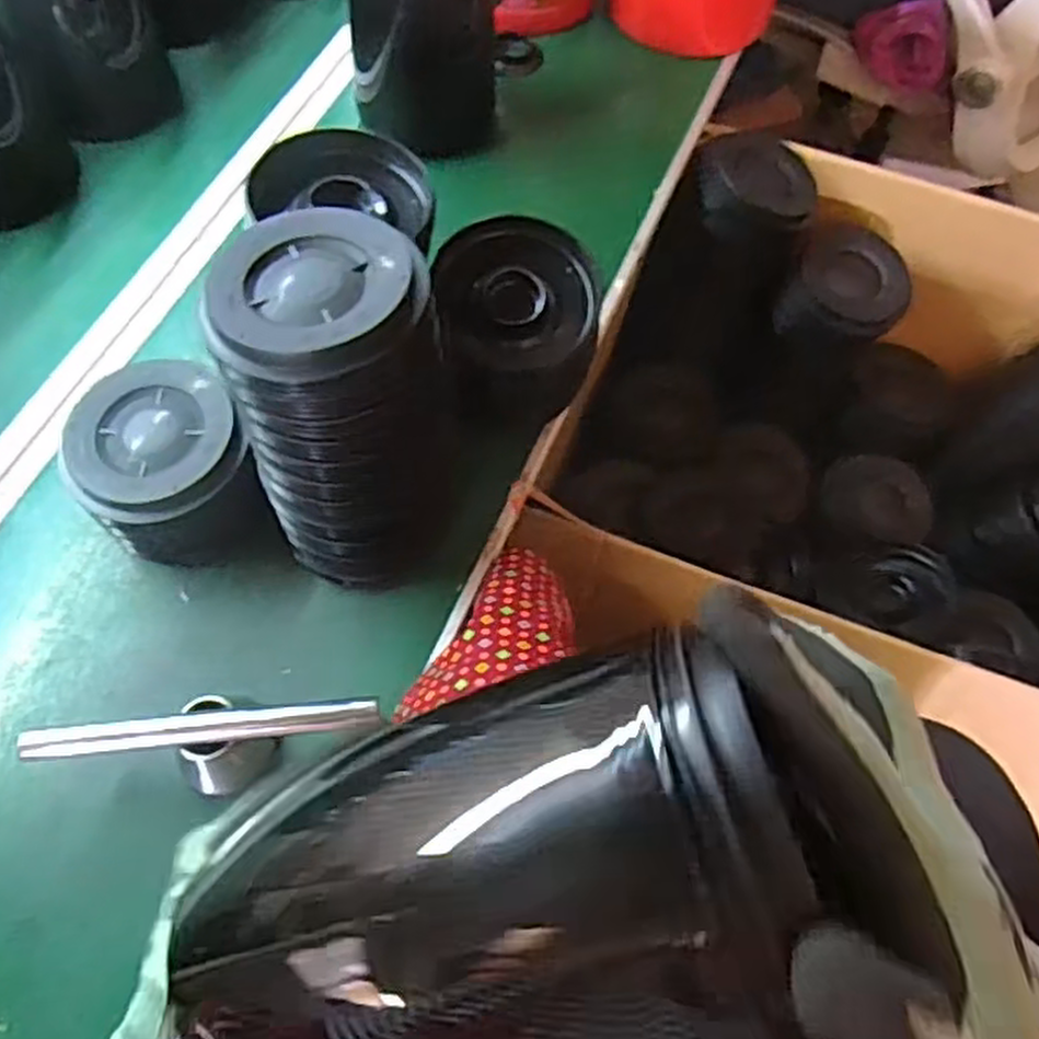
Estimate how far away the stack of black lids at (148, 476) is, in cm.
59.1
